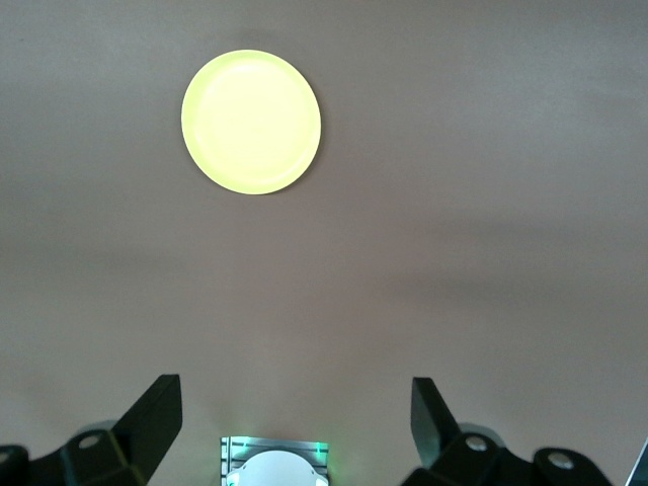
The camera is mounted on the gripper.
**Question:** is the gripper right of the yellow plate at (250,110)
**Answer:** Yes

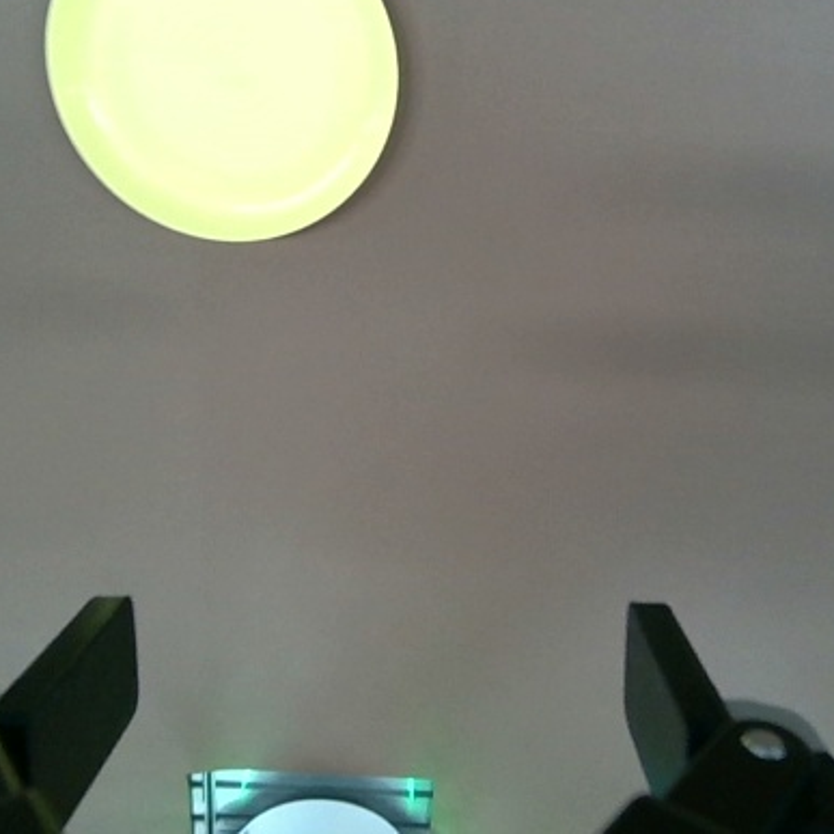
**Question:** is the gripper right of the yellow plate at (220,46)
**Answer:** Yes

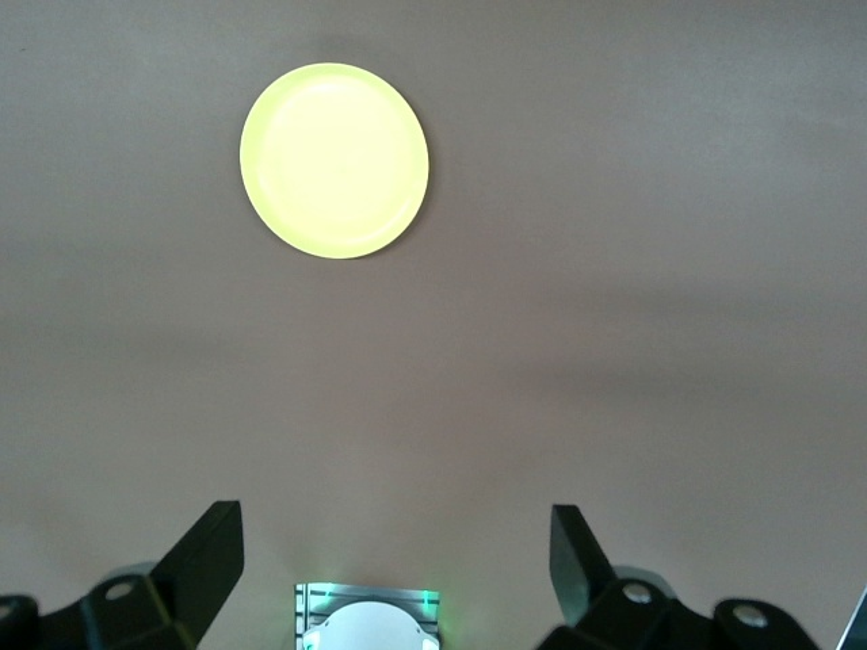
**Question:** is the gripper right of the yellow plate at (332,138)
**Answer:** Yes

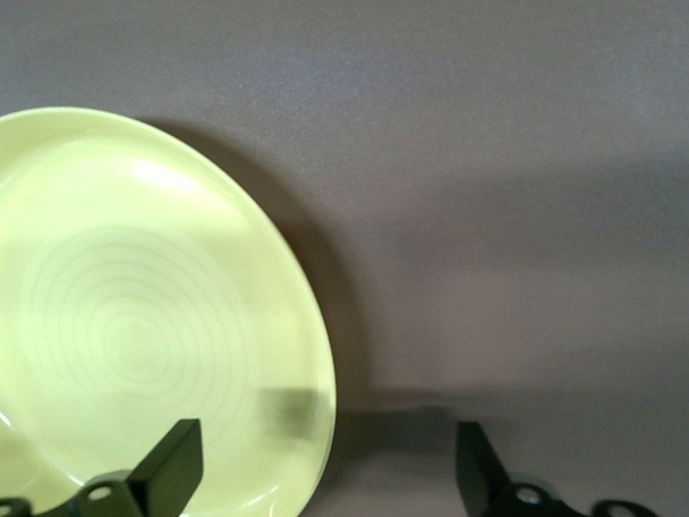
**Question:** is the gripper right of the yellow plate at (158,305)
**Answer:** Yes

